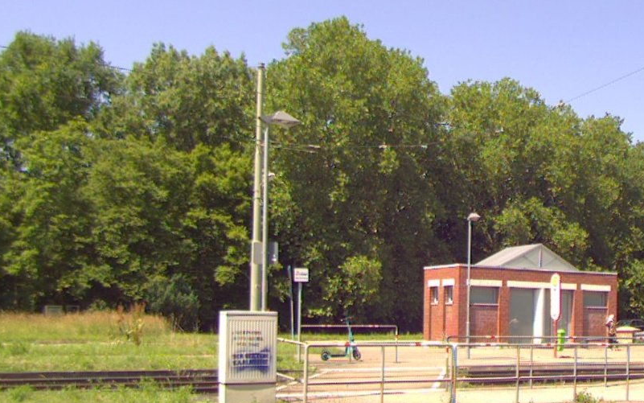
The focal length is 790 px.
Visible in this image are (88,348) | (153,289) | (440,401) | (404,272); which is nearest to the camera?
(440,401)

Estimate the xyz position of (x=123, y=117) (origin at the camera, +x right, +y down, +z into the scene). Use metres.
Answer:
(-13.89, -5.55, 61.21)

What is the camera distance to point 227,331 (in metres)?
11.3

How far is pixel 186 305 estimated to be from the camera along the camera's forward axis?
164ft

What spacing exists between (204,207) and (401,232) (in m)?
14.2

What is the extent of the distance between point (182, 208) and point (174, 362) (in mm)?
33529

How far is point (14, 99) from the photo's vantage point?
6586 cm

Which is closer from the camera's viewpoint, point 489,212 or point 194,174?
point 194,174

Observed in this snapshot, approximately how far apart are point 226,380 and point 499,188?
63.6 meters

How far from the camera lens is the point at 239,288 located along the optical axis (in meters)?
54.5

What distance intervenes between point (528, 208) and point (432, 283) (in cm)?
3400

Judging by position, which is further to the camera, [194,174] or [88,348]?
[194,174]

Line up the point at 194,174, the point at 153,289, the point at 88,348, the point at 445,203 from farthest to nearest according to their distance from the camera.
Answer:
the point at 445,203
the point at 194,174
the point at 153,289
the point at 88,348

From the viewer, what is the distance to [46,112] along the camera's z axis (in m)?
67.0

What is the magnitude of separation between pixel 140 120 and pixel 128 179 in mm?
12737

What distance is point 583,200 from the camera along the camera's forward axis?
233 ft

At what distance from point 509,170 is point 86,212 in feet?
113

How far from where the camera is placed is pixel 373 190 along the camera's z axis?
5711 cm

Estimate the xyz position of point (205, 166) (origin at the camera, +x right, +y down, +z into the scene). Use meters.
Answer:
(-7.37, -2.13, 54.56)

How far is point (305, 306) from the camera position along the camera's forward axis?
54867 mm

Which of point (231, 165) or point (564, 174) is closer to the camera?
point (231, 165)

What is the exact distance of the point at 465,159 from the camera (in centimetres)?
7353

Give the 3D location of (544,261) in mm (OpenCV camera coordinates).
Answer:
(9684, 2456, 33515)
